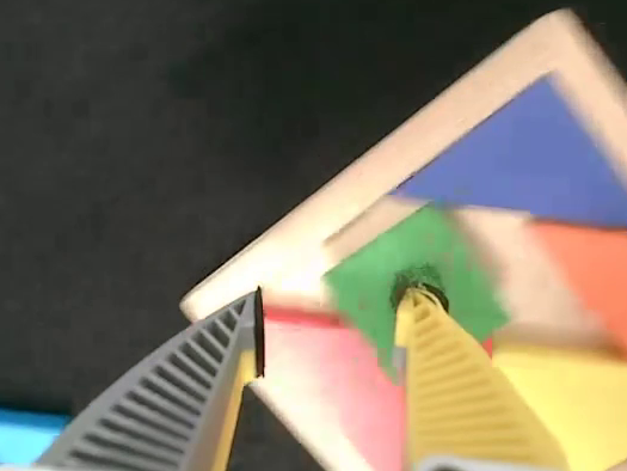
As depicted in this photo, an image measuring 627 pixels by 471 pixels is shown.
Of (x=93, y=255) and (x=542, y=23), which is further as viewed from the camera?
(x=93, y=255)

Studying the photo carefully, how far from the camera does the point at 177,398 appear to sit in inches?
3.55

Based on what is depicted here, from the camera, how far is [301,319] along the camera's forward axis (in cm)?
14.4

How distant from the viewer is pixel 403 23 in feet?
0.41

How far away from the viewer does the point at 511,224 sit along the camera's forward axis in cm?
13.7

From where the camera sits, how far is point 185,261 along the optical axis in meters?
0.14

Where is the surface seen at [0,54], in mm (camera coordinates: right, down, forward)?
(-78, -45, 131)

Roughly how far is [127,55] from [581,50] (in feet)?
0.34

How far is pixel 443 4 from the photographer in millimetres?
125

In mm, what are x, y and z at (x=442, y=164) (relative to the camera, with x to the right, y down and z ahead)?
(31, -17, 133)

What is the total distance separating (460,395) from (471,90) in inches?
2.77

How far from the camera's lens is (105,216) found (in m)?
0.14

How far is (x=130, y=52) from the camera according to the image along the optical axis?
0.427 ft

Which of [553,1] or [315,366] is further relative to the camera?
[315,366]

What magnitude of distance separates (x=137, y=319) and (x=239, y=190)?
4.7 centimetres

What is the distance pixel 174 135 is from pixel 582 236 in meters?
0.10

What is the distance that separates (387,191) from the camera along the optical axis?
0.443 ft

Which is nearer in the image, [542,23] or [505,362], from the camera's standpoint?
[542,23]

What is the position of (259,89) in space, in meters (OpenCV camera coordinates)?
(-0.013, -0.036, 0.132)

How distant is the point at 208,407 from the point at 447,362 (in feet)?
0.14

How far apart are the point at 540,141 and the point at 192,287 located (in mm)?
95
